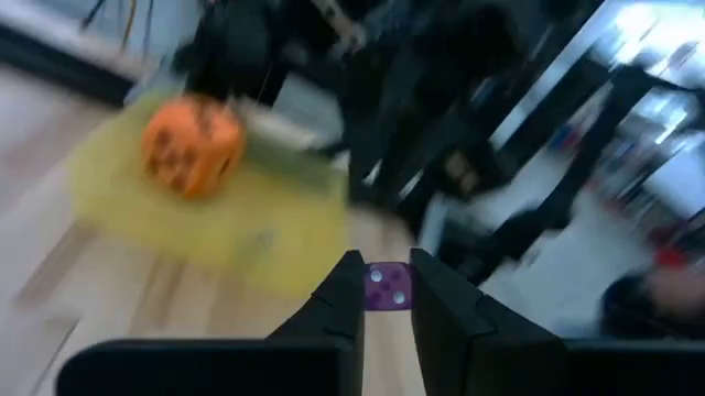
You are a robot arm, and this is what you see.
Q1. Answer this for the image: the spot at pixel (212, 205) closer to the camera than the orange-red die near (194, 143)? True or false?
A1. false

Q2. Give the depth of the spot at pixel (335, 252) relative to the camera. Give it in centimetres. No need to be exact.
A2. The camera is 47 centimetres from the spot at pixel (335, 252).

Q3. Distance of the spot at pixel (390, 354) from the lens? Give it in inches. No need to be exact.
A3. That's 15 inches.

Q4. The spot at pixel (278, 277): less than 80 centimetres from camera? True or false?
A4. true

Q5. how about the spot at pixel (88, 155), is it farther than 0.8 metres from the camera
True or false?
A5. false

